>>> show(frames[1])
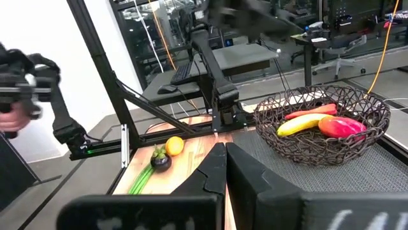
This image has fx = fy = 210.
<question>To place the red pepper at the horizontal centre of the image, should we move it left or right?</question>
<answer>left</answer>
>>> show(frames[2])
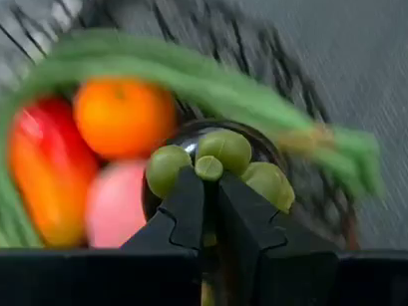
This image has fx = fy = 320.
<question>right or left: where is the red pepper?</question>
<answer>left</answer>
